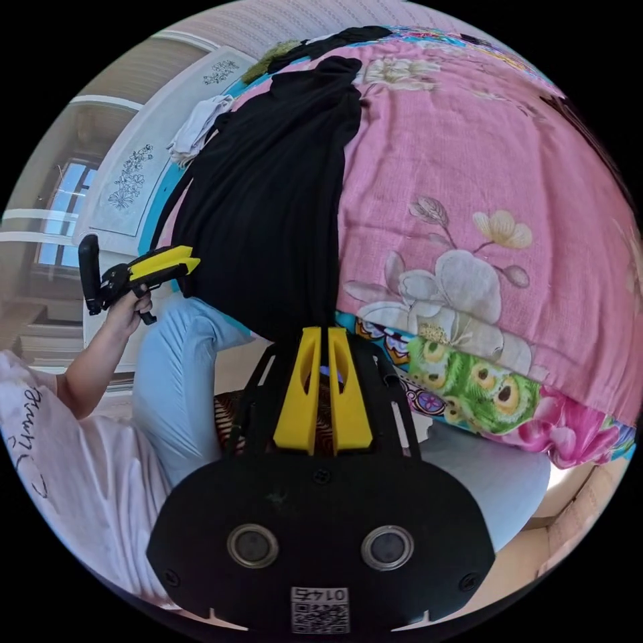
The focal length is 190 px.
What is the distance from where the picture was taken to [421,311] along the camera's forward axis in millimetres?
115

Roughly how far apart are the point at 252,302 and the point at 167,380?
27.3 cm

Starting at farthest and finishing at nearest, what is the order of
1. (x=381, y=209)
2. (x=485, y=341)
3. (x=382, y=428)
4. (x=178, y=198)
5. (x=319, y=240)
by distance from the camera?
(x=178, y=198) > (x=319, y=240) > (x=381, y=209) > (x=485, y=341) > (x=382, y=428)

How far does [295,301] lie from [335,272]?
0.049 metres

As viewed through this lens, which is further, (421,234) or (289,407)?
(421,234)

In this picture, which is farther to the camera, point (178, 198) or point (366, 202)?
point (178, 198)

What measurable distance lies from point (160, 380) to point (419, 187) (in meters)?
0.475

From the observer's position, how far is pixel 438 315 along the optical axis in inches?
4.33

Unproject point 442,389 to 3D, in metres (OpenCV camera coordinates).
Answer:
(0.089, 0.046, 0.119)

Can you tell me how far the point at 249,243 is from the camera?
0.613ft

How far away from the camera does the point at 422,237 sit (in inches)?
4.05

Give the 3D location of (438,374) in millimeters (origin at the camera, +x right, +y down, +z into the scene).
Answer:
(83, 33, 118)

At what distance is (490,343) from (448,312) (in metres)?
0.037

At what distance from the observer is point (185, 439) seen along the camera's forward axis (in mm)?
245

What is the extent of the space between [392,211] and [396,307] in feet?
0.223

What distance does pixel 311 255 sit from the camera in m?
0.147

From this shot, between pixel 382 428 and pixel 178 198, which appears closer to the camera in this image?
pixel 382 428

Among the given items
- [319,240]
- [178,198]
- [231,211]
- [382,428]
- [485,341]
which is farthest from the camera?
[178,198]

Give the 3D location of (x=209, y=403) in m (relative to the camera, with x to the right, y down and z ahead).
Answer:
(-0.231, 0.153, 0.324)

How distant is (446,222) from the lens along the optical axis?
94 mm

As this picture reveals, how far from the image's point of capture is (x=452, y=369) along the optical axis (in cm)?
11.2

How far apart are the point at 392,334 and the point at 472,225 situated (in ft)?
0.306

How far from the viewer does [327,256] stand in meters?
0.137
